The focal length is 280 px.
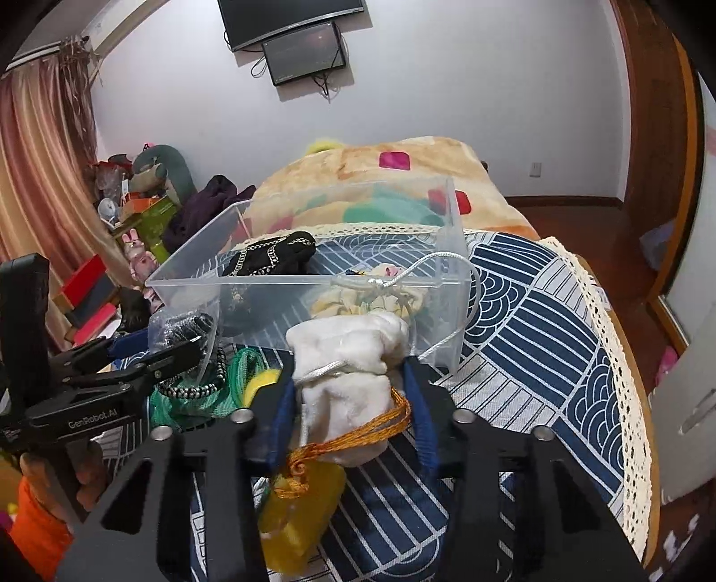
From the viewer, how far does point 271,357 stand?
20.2cm

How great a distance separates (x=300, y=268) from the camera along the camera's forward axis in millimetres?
257

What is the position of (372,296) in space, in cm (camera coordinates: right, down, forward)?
(1.1, 0.0, 13.6)

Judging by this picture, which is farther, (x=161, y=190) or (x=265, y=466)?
(x=161, y=190)

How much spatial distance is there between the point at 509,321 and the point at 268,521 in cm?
19.2

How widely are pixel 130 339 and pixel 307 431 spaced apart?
197mm

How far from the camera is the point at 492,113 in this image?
111.8cm

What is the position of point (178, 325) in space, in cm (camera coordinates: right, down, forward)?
(-12.8, 2.1, 17.8)

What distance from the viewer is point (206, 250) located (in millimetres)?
269

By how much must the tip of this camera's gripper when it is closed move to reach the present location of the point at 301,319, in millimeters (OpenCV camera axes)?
(-30, -23, 35)

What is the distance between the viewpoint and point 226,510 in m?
0.042

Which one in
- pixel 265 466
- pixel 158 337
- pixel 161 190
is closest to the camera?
pixel 265 466

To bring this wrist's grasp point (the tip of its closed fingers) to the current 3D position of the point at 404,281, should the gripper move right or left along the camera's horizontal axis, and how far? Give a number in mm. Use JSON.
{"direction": "right", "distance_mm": 24}

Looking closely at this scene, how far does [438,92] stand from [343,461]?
5.197 ft

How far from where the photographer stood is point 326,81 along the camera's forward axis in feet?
3.649

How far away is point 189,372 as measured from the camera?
165 millimetres

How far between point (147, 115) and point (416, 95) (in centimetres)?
169.5

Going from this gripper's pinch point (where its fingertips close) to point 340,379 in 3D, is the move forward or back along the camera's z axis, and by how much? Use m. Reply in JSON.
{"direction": "back", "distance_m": 0.031}

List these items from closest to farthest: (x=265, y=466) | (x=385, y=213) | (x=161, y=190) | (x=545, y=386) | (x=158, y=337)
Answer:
(x=265, y=466) < (x=545, y=386) < (x=158, y=337) < (x=385, y=213) < (x=161, y=190)

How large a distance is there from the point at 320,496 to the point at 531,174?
186.3 cm

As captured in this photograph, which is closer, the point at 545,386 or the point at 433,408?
the point at 433,408

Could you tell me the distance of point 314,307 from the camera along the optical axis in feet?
0.501

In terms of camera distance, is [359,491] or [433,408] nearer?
[433,408]

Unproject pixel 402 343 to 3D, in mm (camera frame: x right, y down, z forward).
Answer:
(23, 19, 116)

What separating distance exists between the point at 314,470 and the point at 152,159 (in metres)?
1.958

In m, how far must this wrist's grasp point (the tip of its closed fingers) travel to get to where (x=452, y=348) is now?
0.060

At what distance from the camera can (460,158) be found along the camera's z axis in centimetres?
65.6
